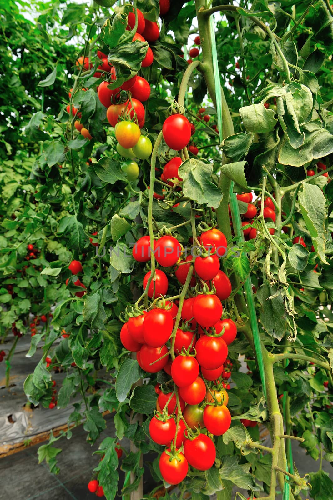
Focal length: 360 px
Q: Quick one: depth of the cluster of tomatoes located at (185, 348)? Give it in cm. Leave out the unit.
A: 37.5
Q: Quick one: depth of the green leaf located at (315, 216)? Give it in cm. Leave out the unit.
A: 36.2
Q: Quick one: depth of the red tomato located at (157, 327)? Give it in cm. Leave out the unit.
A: 34.8
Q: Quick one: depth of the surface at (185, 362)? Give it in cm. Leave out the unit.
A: 35.2
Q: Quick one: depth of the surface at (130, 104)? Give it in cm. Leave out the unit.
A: 43.2
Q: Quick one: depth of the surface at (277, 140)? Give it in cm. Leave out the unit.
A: 35.7
